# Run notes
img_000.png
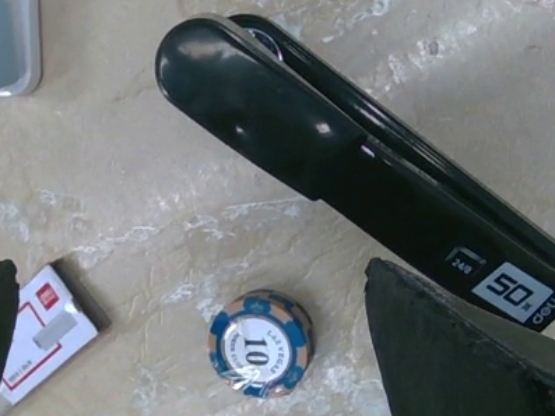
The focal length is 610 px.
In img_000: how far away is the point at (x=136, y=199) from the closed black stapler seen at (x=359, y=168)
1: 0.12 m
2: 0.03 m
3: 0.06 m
1
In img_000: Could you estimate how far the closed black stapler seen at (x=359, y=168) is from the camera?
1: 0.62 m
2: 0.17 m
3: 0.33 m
2
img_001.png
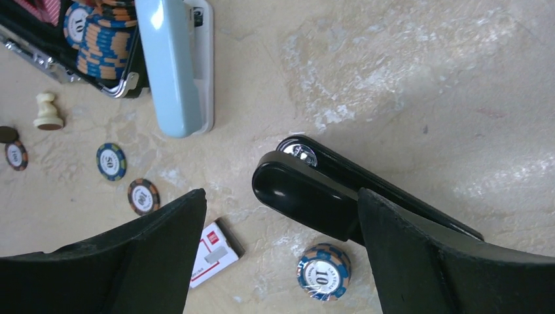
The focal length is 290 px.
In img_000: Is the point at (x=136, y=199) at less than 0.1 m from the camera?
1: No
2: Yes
1
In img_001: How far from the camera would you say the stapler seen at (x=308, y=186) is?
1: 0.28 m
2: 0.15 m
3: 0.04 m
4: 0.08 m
2
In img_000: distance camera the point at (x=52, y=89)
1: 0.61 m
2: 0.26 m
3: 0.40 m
2
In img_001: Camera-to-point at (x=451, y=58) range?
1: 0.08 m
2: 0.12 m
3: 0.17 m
3
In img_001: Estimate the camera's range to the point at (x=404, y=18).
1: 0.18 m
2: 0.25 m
1
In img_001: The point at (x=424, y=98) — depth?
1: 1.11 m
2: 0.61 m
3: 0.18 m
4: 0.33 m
3
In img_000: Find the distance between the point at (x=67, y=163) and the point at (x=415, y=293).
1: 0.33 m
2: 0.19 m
2
